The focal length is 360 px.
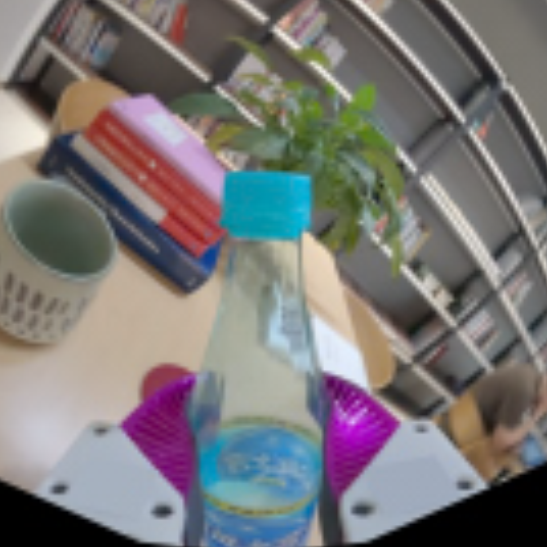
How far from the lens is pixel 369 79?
1.80 m

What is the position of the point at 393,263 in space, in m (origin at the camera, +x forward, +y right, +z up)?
(0.716, 0.251, 0.017)

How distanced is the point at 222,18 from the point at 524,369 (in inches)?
99.04

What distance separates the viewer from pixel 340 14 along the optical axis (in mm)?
1616

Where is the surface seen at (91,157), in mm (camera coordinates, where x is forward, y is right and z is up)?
(360, -211, 131)

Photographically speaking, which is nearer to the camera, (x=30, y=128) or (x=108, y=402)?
(x=108, y=402)

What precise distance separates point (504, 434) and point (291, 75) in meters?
2.21

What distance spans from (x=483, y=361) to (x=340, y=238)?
241.0cm

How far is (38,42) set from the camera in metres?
1.44

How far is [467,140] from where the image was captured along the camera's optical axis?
1.80 m

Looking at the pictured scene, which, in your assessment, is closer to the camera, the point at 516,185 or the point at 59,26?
the point at 59,26

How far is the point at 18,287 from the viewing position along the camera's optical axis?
0.18m

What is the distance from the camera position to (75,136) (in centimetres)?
34.8

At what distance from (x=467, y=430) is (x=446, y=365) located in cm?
156.7

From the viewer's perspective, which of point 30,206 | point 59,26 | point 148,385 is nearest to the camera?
point 30,206

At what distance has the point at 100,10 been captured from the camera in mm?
1557

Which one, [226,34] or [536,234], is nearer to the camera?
[226,34]

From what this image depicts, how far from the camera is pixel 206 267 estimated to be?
0.42 meters

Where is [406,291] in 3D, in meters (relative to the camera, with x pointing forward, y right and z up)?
(2.475, 0.963, -0.150)

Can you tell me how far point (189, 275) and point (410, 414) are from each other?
2.96m

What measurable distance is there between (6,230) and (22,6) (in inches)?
86.12

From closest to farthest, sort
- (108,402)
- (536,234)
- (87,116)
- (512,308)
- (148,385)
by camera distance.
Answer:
(108,402)
(148,385)
(87,116)
(536,234)
(512,308)

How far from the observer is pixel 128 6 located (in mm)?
1436
